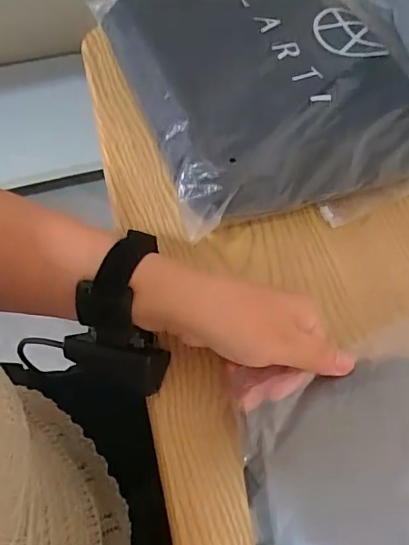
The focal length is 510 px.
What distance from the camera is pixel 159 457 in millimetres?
335

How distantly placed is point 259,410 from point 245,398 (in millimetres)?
13

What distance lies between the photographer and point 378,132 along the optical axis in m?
0.418

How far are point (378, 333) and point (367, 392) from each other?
38 millimetres

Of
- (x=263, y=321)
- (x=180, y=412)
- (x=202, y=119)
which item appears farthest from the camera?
(x=202, y=119)

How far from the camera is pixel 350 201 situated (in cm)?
42.9

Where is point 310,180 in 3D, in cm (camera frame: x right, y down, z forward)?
(8.4, -7.3, 40.2)

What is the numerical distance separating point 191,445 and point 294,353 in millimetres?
95

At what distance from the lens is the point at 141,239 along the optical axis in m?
0.331

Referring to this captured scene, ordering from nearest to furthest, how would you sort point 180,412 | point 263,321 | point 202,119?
point 263,321 < point 180,412 < point 202,119

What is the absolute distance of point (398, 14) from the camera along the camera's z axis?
461mm

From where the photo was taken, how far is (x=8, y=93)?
1.436 metres

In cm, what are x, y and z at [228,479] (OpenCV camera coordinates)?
(1.6, 13.3, 32.4)

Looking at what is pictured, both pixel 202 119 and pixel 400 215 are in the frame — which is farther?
pixel 400 215

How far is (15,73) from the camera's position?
1.407 metres

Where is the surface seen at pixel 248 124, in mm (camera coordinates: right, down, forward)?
(34, -114, 391)

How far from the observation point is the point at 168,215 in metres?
0.432

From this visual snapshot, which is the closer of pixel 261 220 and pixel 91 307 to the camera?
pixel 91 307

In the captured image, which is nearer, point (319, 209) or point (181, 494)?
point (181, 494)

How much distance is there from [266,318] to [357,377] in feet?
0.243

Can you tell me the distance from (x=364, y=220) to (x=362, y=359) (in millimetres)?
144

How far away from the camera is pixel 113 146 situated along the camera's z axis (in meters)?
0.467

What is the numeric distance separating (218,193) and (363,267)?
0.453 feet
